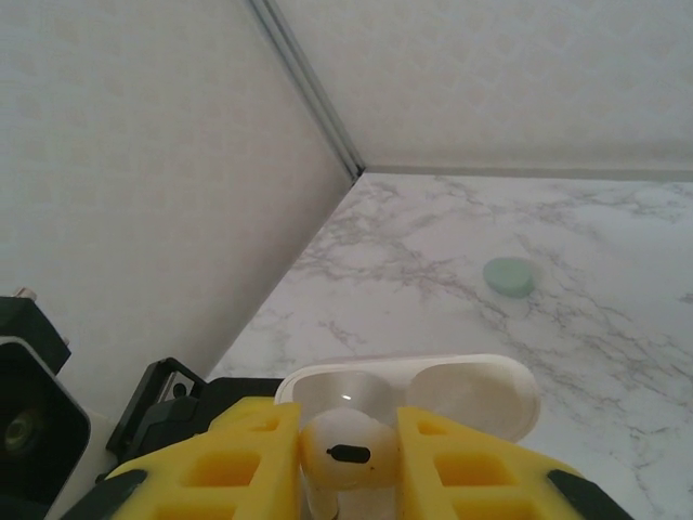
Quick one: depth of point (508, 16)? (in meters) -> 0.504
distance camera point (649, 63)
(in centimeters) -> 46.2
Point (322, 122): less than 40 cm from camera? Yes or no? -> No.
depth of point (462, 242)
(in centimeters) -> 61.2
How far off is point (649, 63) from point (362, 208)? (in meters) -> 0.456
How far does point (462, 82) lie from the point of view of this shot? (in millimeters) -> 613
